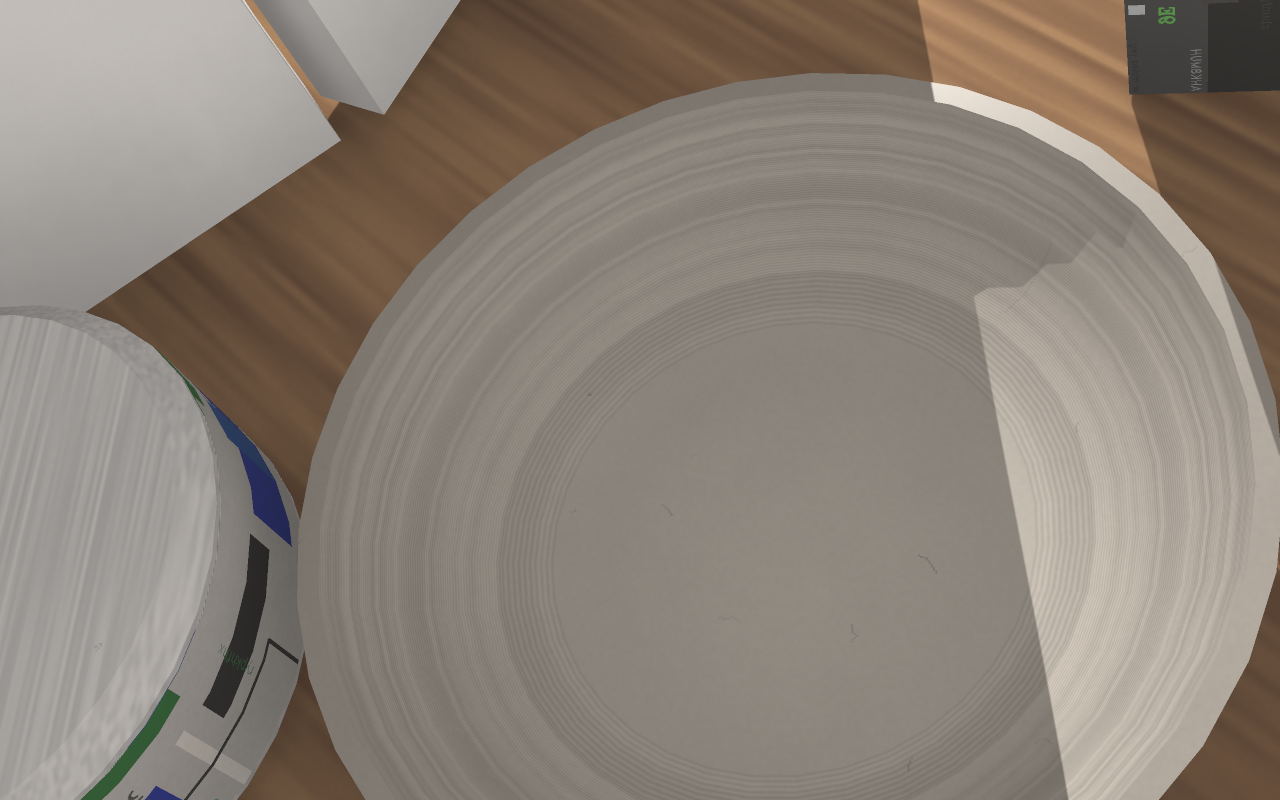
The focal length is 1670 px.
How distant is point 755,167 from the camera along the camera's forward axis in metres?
0.23

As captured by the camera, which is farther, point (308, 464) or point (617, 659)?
point (308, 464)

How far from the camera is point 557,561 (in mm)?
226

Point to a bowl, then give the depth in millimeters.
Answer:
[796,470], 222 millimeters

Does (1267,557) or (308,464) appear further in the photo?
(308,464)

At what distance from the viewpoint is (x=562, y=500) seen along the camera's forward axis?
23.0 centimetres

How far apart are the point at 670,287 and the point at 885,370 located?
34mm

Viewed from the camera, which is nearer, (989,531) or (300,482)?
(989,531)

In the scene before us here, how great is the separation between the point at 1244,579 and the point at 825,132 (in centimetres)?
8.5

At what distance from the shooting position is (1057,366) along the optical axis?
0.704ft

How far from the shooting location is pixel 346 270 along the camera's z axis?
26.7cm

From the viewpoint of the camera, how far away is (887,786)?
197mm

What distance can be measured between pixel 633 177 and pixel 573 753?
8.0cm

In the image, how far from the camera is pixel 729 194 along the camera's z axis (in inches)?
9.26

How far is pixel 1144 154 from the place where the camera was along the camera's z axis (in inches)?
9.25

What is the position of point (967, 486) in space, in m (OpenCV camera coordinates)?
(0.042, 0.011, 0.214)

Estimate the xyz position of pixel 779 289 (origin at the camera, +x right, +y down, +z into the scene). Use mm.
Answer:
(20, -16, 235)
